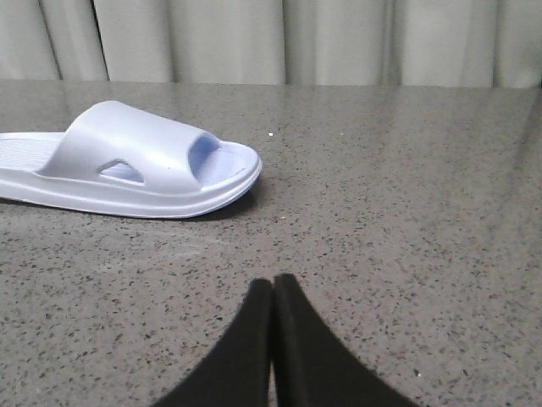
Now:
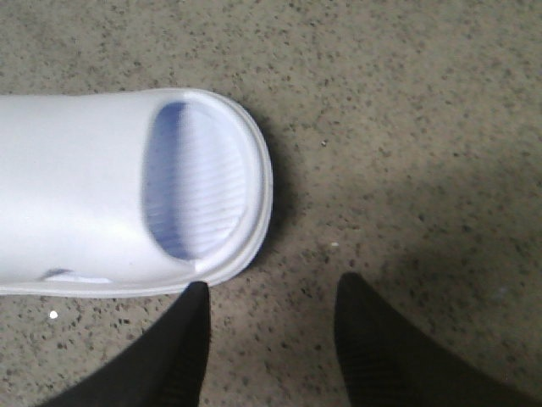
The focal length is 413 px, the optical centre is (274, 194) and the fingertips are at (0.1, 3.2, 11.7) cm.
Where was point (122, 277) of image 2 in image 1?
[156, 179]
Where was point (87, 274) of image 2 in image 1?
[136, 169]
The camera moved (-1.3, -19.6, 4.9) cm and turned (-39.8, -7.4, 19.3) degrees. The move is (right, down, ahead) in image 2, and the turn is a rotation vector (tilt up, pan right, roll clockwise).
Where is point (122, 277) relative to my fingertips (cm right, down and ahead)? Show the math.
In image 1: (156, 179)
Lens distortion: small
With the camera's turn undone = (156, 179) rotated by (39.8, 7.4, -19.3) degrees = (133, -112)
Parallax in y = -112 - 277 = -389 px
Pixels from centre = -112 - 194 = -306 px
Depth = (focal length × move down - pixels from centre × move ahead) / parallax = (413 × (-19.6) - (-306) × 4.9) / (-389) = (-8094.8 - (-1499.4)) / (-389) = -6595.4 / (-389) = 17.0 cm
Right of the camera = (x - centre x) × depth / focal length = (122 - 274) × 17.0 / 413 = -6.3 cm
Down from the camera = (y - centre y) × depth / focal length = (277 - 194) × 17.0 / 413 = 3.4 cm
Offset = (right, down, depth) - fingertips = (-6.3, 3.4, 17.0) - (0.1, 3.2, 11.7) = (-6.4, 0.2, 5.3) cm
Would the fingertips close on that exact spot? no
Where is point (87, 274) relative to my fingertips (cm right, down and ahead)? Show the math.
In image 1: (136, 169)
Lens distortion: small
With the camera's turn undone = (136, 169) rotated by (39.8, 7.4, -19.3) degrees = (105, -116)
Parallax in y = -116 - 274 = -390 px
Pixels from centre = -116 - 194 = -310 px
Depth = (focal length × move down - pixels from centre × move ahead) / parallax = (413 × (-19.6) - (-310) × 4.9) / (-390) = (-8094.8 - (-1519)) / (-390) = -6575.8 / (-390) = 16.9 cm
Right of the camera = (x - centre x) × depth / focal length = (87 - 274) × 16.9 / 413 = -7.7 cm
Down from the camera = (y - centre y) × depth / focal length = (274 - 194) × 16.9 / 413 = 3.3 cm
Offset = (right, down, depth) - fingertips = (-7.7, 3.3, 16.9) - (0.1, 3.2, 11.7) = (-7.8, 0.1, 5.2) cm
Would the fingertips close on that exact spot? no
